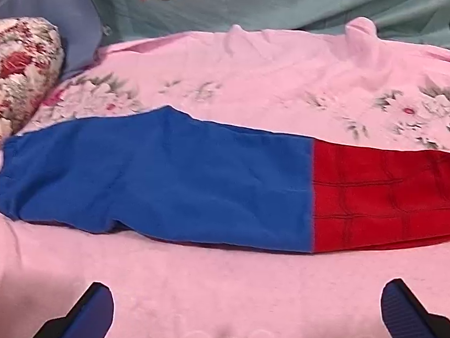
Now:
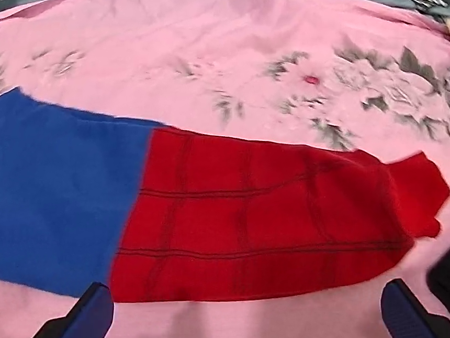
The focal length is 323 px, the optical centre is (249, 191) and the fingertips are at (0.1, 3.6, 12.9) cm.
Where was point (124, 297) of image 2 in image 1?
[327, 246]
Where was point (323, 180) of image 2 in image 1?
[443, 168]
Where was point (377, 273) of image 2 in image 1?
out of view
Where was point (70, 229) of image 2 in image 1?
[266, 205]
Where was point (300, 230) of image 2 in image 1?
[434, 200]
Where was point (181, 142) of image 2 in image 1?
[335, 150]
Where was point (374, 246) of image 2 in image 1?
out of view
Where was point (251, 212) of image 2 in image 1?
[397, 193]
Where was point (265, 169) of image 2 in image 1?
[398, 167]
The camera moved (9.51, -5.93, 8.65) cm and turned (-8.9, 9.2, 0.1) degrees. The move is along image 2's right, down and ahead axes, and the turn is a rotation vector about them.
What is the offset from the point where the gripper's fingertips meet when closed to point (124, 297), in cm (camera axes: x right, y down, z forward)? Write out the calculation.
Same point in image 1: (327, 246)
Lens distortion: too large to triangulate
Depth: about 17.7 cm
Right of the camera: about -7.6 cm
Down from the camera: about 6.4 cm
From the fingertips = (right, down, depth) - fingertips = (-7.6, 6.4, 17.7) - (0.1, 3.6, 12.9) = (-7.7, 2.8, 4.8) cm
Between the fingers? no
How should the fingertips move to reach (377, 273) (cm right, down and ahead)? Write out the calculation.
Same point in image 1: out of view, so can't triangulate
Depth: about 17.9 cm
Right of the camera: about 7.7 cm
Down from the camera: about 4.9 cm
From the fingertips = (right, down, depth) - fingertips = (7.7, 4.9, 17.9) - (0.1, 3.6, 12.9) = (7.6, 1.3, 5.0) cm
Between the fingers? no
